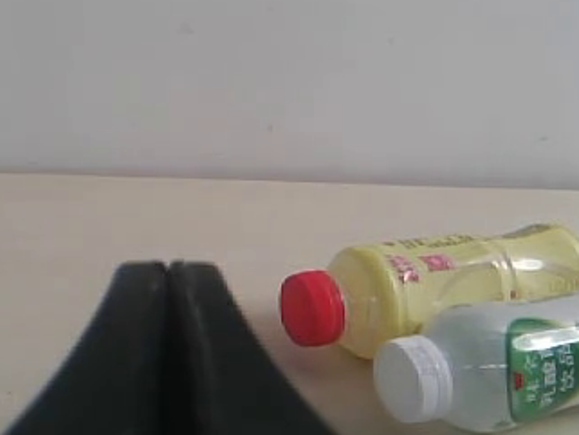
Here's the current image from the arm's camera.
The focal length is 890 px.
If the yellow bottle at pixel (376, 295) drifted to the right in the image, would it gain clearance from the white bottle at pixel (491, 367)?
A. yes B. no
Answer: B
Suppose the green label at pixel (552, 365) leans over sideways onto the red cap at pixel (311, 304). Which side of the green label at pixel (552, 365) should be propped, right or left, camera's view?
A. right B. left
Answer: B
Sweeping the yellow bottle at pixel (376, 295) closer to the white bottle at pixel (491, 367): fingers go on which side of the yellow bottle at pixel (376, 295), left or right, in the camera view?
A. right B. left
Answer: B
Which of the green label at pixel (552, 365) or the red cap at pixel (311, 304) could be slid left, as the camera sees it, without getting any closer to the other?
A. the red cap B. the green label
Answer: A
Compared with the yellow bottle at pixel (376, 295), does the green label at pixel (552, 365) have more room between it and the photo's bottom edge?
A. yes B. no
Answer: B
If you read the image row by row starting at the bottom edge, which of the yellow bottle at pixel (376, 295) or the green label at pixel (552, 365) comes up first?
A. the yellow bottle B. the green label
Answer: B
